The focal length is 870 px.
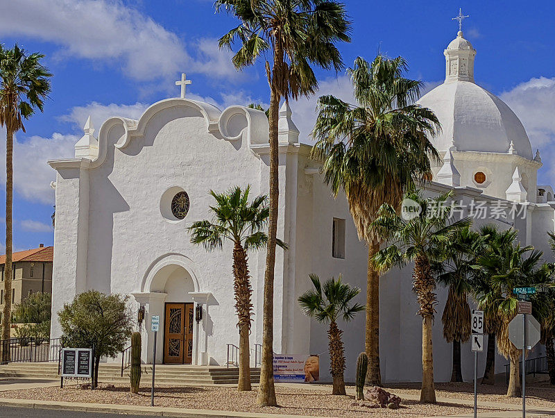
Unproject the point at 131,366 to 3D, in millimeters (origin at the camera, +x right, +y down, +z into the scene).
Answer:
(-4149, 4464, 24656)

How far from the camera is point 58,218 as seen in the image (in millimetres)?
34844

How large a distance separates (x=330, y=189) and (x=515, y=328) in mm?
12747

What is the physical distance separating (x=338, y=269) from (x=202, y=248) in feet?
16.8

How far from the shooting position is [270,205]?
23.3 meters

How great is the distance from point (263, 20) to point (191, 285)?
12.8 m

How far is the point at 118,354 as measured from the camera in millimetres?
32969

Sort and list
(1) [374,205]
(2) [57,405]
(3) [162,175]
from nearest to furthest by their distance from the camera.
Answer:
(2) [57,405]
(1) [374,205]
(3) [162,175]

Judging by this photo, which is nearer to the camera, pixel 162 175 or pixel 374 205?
pixel 374 205

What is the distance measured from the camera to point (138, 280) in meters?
33.4

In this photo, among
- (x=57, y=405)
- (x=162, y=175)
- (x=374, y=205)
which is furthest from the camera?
(x=162, y=175)

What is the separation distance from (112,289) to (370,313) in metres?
11.3

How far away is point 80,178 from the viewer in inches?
1363

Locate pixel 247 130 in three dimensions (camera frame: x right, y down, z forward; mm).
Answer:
(-1096, -2834, 31516)

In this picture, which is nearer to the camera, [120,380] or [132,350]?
[132,350]

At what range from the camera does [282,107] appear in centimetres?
3134

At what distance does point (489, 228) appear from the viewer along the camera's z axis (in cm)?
3253

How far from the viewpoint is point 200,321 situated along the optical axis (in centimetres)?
3188

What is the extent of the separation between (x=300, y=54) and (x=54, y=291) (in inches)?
643

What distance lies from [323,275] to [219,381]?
5.87 m

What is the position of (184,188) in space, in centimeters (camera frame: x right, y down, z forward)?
(-349, -77, 3269)

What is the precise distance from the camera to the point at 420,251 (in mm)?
25453
